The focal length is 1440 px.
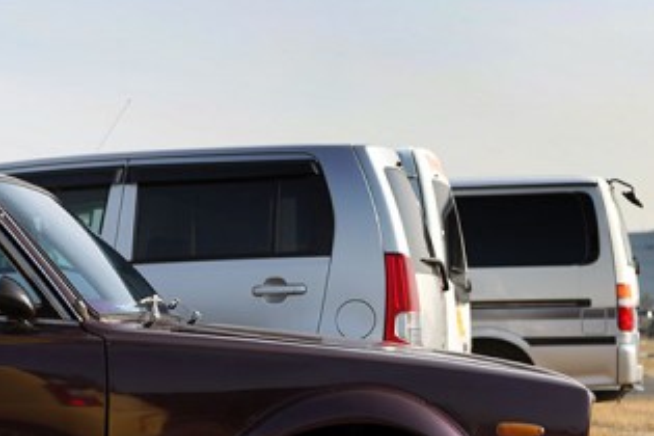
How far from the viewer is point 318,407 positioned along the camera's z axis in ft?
16.9

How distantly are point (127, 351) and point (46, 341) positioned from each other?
0.96 feet

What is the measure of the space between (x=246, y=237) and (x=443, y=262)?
1.12 meters

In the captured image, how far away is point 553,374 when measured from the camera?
5621 millimetres

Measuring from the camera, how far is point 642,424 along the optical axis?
15.8m

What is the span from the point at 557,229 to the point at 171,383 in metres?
8.39

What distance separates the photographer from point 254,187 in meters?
8.14

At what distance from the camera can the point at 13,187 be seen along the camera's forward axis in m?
5.82

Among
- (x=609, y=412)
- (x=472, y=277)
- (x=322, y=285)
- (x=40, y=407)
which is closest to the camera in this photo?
(x=40, y=407)

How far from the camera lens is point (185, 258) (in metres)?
8.14

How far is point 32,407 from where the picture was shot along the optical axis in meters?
5.13

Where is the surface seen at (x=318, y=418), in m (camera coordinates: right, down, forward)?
(-0.03, 0.72, 5.14)

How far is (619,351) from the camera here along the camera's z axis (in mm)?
12804

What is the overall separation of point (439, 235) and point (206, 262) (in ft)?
4.93

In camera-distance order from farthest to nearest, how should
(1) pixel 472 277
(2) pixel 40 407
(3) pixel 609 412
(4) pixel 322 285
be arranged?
(3) pixel 609 412, (1) pixel 472 277, (4) pixel 322 285, (2) pixel 40 407

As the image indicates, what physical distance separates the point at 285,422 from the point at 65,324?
88 centimetres

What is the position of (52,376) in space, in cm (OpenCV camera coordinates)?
(-98, 57, 514)

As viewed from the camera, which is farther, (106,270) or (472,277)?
(472,277)

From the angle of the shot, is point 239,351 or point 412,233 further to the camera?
point 412,233

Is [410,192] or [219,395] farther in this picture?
[410,192]

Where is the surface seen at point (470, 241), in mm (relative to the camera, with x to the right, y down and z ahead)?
(1301, 219, 13189)

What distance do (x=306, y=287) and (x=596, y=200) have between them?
19.4ft

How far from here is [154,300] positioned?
5.71 metres
